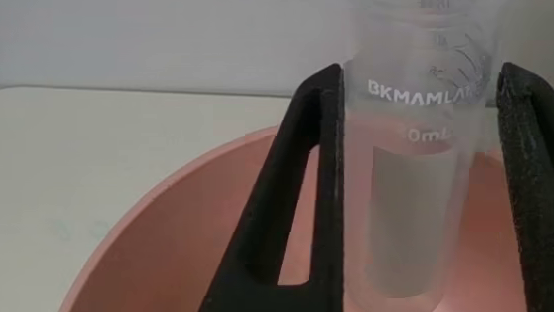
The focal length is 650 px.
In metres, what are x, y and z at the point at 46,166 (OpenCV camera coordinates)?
(-0.095, 0.004, 0.287)

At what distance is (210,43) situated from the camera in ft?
0.88

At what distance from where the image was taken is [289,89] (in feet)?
0.96

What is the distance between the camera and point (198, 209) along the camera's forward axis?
198mm

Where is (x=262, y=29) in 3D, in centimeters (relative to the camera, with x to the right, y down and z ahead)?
(-0.5, -5.1, 25.9)

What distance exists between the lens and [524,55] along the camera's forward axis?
260mm

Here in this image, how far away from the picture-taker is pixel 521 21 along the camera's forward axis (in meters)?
0.24

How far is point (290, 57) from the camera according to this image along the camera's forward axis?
27.2 centimetres

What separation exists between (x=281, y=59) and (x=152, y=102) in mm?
65

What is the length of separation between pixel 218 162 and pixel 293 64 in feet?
0.32

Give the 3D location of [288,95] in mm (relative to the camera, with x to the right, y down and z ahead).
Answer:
(6, -28, 294)

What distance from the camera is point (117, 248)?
0.583 ft

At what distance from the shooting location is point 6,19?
26.3cm

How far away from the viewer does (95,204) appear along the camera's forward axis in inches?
10.94
